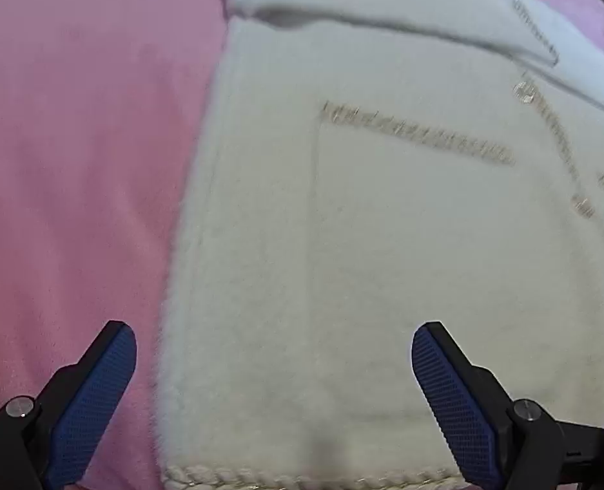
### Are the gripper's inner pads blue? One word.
Yes

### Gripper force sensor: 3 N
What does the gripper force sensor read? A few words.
3 N

### is the camera less than 31 cm away from the surface at (505, 359)
yes

### How far off is the cream fluffy cardigan near (433, 223) from whoever took this picture in cm?
about 21.3 cm

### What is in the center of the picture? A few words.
A fluffy cream garment

### Between the cream fluffy cardigan near (433, 223) and the surface at (505, 359), how far is it in cm?
about 8.5 cm

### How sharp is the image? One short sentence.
The image is somewhat soft and slightly blurry.

